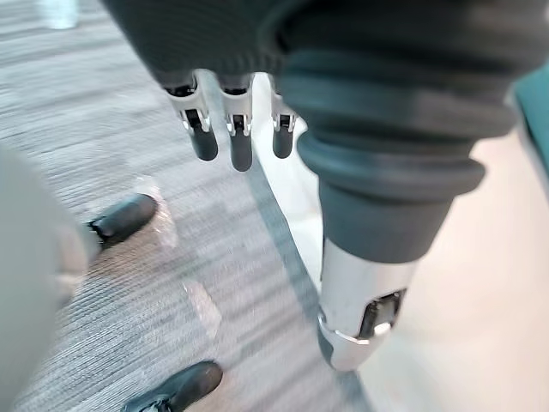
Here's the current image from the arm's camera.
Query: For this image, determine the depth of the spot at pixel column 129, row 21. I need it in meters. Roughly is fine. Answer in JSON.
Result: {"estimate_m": 0.06}
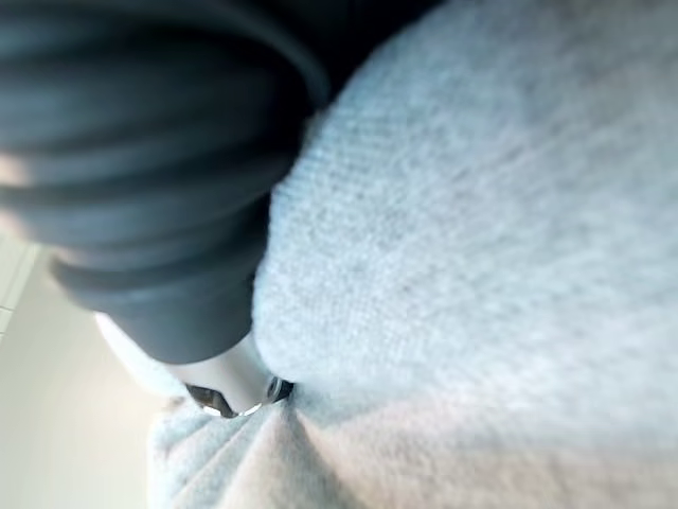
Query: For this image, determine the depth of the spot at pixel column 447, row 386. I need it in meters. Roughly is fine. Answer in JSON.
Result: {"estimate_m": 0.06}
